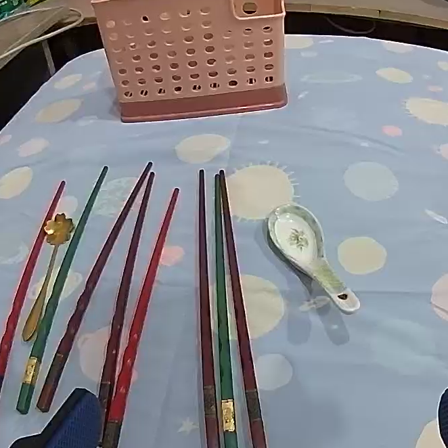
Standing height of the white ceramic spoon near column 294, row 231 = 1.1 in.
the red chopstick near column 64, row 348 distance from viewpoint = 10.0 in.
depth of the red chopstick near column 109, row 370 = 9.7 in.
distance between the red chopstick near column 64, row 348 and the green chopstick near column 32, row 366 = 1.1 in.
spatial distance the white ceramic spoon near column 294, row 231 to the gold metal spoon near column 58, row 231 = 7.7 in.
